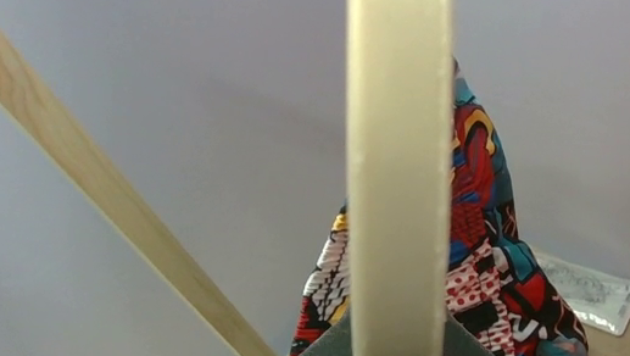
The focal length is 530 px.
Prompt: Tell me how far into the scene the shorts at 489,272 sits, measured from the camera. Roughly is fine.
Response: About 0.23 meters from the camera.

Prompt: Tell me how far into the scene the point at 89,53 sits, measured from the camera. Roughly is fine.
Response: About 0.54 meters from the camera.

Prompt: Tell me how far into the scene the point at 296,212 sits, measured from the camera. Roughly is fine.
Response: About 0.72 meters from the camera.

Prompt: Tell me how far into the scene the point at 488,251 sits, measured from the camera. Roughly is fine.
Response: About 0.23 meters from the camera.

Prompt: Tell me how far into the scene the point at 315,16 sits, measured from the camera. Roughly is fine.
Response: About 0.66 meters from the camera.

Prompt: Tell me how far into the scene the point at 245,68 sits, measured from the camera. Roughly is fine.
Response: About 0.63 meters from the camera.

